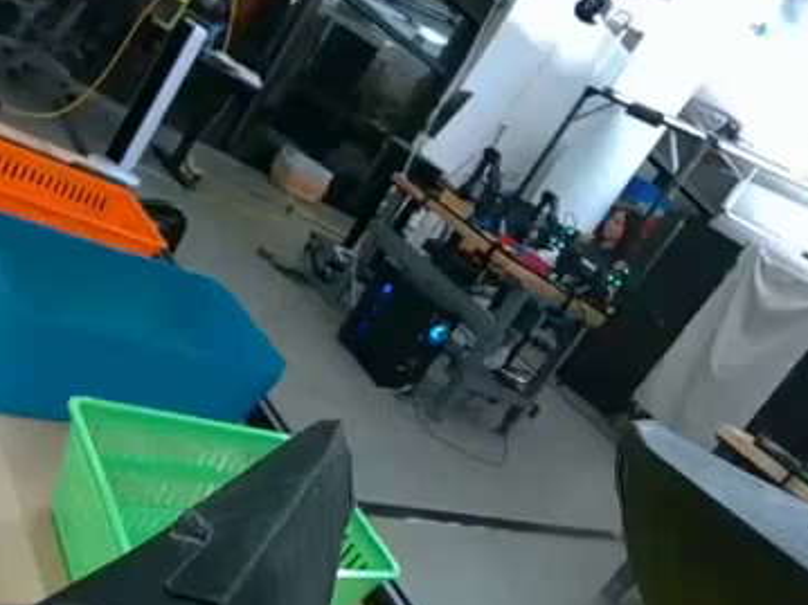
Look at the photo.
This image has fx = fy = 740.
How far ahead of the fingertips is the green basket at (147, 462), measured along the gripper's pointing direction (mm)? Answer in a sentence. Ignoring sideways offset, the green basket at (147, 462) is ahead of the fingertips along the gripper's axis by 231 mm.
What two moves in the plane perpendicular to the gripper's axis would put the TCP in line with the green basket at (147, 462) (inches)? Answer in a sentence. The alignment correction needed for the green basket at (147, 462) in gripper coordinates is 6 in to the left and 6 in down.
